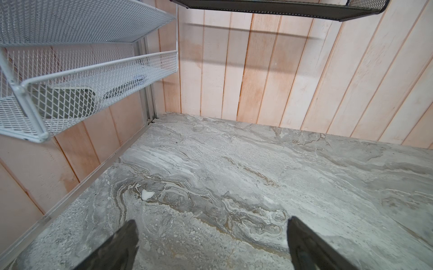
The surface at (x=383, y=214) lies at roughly twenty-five centimetres from the camera.
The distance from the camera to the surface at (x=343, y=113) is forty-three centimetres.
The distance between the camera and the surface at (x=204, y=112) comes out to fifty centimetres.
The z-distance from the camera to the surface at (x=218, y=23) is thirty-nine centimetres.
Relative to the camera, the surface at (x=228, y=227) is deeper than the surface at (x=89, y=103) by four centimetres.
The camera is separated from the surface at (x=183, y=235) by twenty centimetres.
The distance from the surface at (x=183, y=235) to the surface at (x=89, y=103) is nineteen centimetres.
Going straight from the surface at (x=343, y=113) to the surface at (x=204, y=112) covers forty centimetres.
